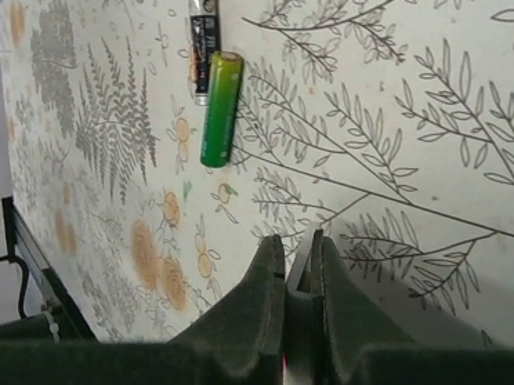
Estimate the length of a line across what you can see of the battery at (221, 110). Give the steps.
Physical span ≈ 4.4 cm
Opposite edges: (214, 168), (229, 53)
Apparent span = √((229 - 214)² + (168 - 53)²) = 116 px
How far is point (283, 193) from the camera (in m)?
0.182
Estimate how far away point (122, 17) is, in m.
0.285
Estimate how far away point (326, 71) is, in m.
0.156
